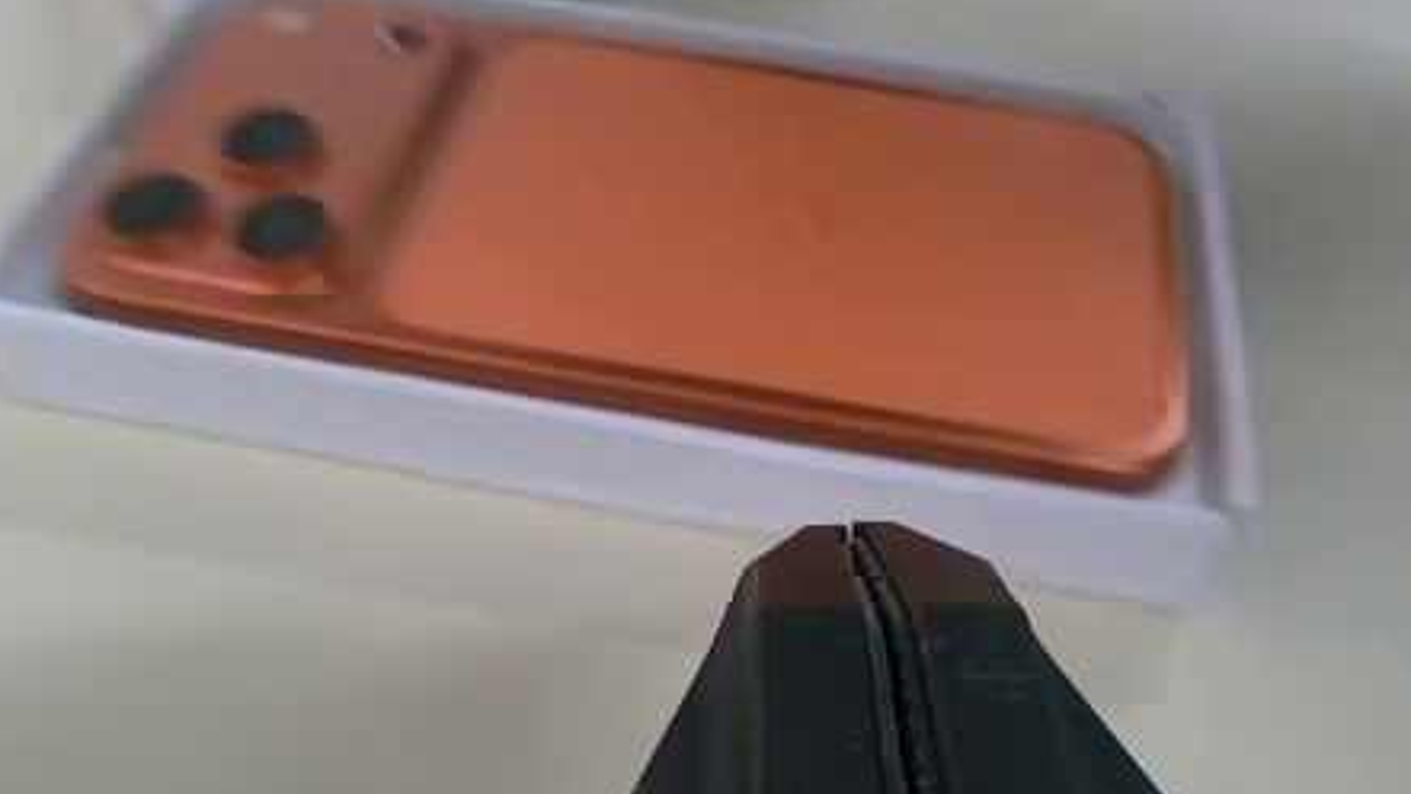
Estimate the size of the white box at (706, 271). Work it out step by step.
Real span ≈ 18.0 cm
Endpoints: (65, 158), (1244, 367)
Span in pixels = √((1244 - 65)² + (367 - 158)²) = 1197 px
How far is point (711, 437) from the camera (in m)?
0.165
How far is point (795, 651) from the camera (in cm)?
7.3
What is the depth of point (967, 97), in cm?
21.1
